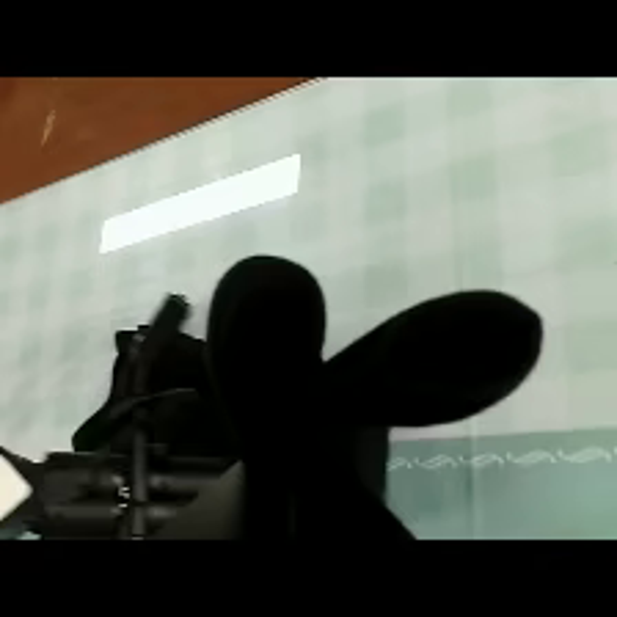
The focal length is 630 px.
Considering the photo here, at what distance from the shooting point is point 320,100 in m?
0.641

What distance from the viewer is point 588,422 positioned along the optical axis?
1.402ft

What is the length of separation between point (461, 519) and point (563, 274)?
0.194 m

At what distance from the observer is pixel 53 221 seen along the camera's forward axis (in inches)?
33.13

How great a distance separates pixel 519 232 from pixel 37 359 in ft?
1.880

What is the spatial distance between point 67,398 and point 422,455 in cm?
43.2

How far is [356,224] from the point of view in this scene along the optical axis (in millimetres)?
574

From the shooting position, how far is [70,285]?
78.5 centimetres

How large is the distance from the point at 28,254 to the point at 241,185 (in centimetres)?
35.0

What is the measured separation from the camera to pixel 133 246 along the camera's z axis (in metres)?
0.739

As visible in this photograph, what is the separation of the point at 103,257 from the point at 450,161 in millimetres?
424

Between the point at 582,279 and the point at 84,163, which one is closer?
the point at 582,279

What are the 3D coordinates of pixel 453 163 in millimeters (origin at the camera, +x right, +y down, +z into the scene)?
(157, -152, 537)

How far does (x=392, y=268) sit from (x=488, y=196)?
0.095 metres

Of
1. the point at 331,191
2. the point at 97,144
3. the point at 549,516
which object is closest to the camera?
the point at 549,516

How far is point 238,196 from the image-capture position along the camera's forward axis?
66.8 cm

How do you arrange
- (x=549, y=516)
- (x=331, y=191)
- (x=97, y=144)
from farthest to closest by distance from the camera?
(x=97, y=144)
(x=331, y=191)
(x=549, y=516)

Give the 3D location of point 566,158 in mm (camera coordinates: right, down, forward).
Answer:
(228, -141, 484)

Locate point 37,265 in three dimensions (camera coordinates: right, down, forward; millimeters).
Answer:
(-305, -102, 835)

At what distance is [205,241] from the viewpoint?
67.7 cm

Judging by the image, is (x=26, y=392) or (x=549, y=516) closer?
(x=549, y=516)

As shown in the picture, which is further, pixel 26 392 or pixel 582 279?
pixel 26 392

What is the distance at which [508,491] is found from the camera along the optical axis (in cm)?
44.3
